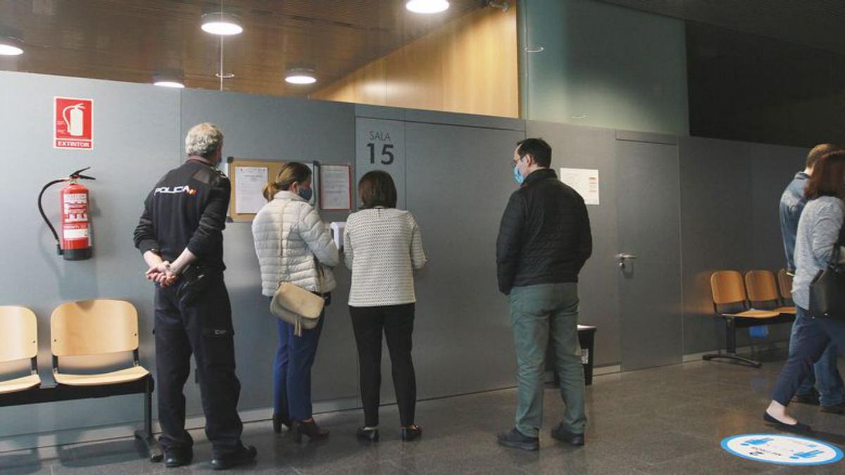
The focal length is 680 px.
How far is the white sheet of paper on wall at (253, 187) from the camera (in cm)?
423.4
